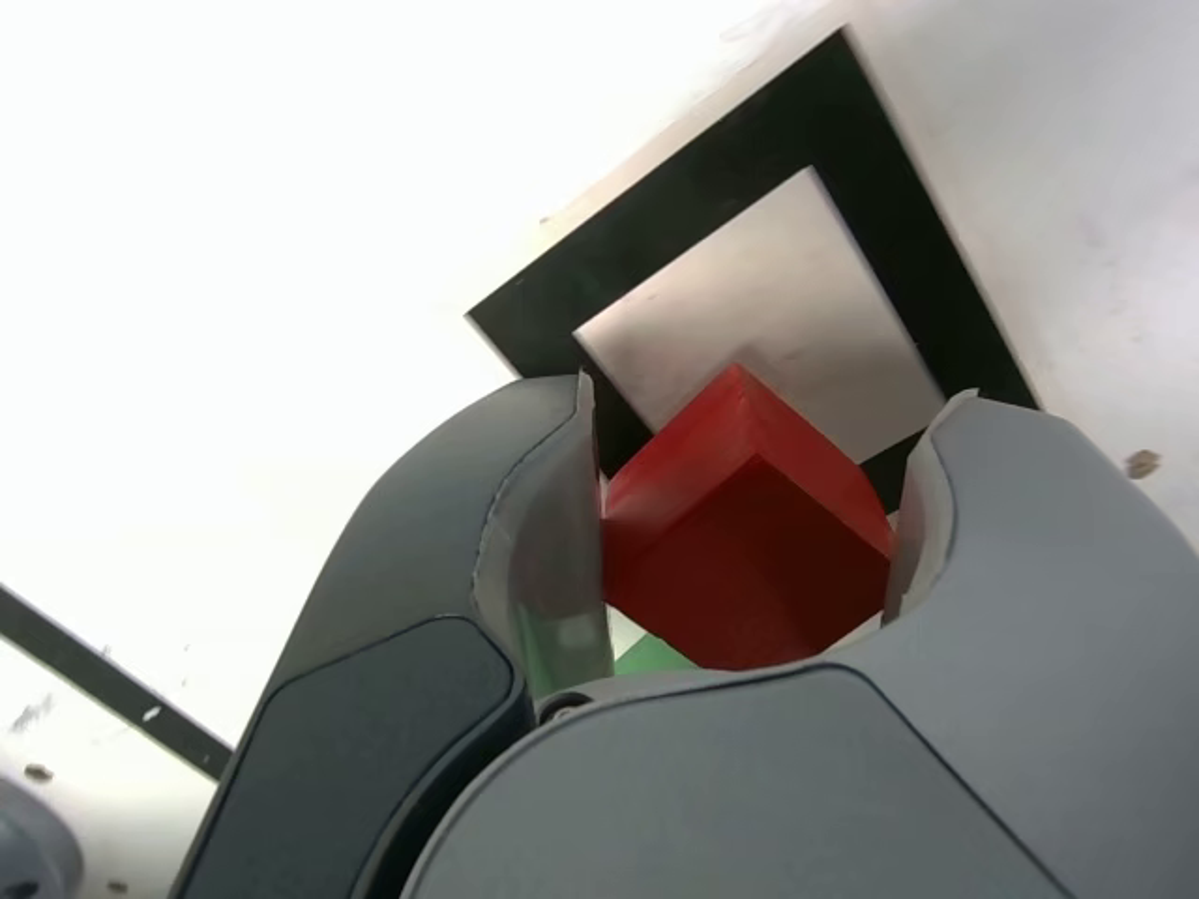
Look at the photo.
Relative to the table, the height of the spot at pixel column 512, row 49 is 0.000 m.
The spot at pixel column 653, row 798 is 0.127 m above the table.
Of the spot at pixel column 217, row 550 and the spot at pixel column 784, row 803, the spot at pixel column 784, row 803 is higher.
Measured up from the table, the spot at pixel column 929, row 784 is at 0.127 m.
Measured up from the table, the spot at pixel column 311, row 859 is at 0.129 m.
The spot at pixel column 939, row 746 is 0.124 m above the table.
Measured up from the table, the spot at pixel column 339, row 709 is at 0.116 m.
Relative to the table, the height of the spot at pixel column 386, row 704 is 0.116 m.
